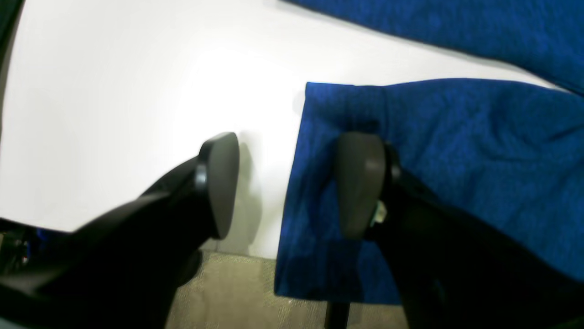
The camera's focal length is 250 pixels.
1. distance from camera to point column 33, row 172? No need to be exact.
approximately 12 cm
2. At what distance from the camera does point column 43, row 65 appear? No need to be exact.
approximately 12 cm
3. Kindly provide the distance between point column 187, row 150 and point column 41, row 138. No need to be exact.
approximately 8 cm
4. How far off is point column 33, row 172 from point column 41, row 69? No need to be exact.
approximately 5 cm
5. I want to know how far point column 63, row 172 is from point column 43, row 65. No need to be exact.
approximately 5 cm
